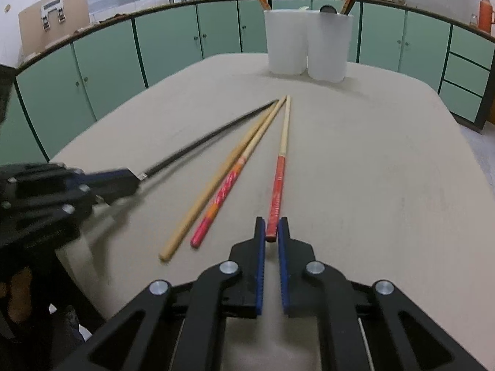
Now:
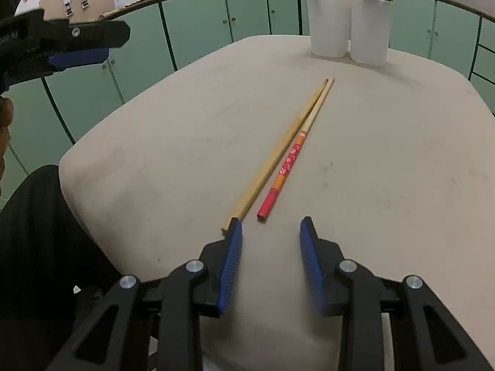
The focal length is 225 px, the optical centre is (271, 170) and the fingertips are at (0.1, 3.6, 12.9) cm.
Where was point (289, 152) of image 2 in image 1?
[225, 180]
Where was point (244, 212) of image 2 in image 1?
[180, 240]
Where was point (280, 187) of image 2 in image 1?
[214, 216]
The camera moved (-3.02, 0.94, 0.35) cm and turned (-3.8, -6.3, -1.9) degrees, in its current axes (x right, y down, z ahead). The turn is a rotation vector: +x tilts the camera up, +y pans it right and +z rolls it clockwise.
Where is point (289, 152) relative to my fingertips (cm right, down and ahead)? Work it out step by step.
Match in image 1: (225, 180)
Lens distortion: small
With the camera's turn undone = (225, 180) rotated by (3.8, 6.3, 1.9) degrees = (250, 164)
Disparity in x = 250 − 289 = -39 px
Pixels from centre = 250 − 271 = -21 px
Depth = (focal length × move right − pixels from centre × move ahead) / disparity = (225 × (-3.02) − (-21) × 0.35) / (-39) = (-679.5 − (-7.35)) / (-39) = -672.15 / (-39) = 17.2 cm
Right of the camera = (x − centre x) × depth / focal length = (289 − 271) × 17.2 / 225 = 1.4 cm
Down from the camera = (y − centre y) × depth / focal length = (152 − 170) × 17.2 / 225 = -1.4 cm
Offset = (right, down, depth) − fingertips = (1.4, -1.4, 17.2) − (0.1, 3.6, 12.9) = (1.3, -5.0, 4.3) cm
Would closing now pinch that exact spot? no
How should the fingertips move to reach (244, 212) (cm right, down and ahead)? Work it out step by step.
Match in image 1: (180, 240)
Lens distortion: too large to triangulate
Depth ≈ 14.0 cm
Right of the camera = (x − centre x) × depth / focal length = (244 − 271) × 14.0 / 225 = -1.7 cm
Down from the camera = (y − centre y) × depth / focal length = (212 − 170) × 14.0 / 225 = 2.6 cm
Offset = (right, down, depth) − fingertips = (-1.7, 2.6, 14.0) − (0.1, 3.6, 12.9) = (-1.8, -1.0, 1.1) cm
Would closing now pinch that exact spot? maybe
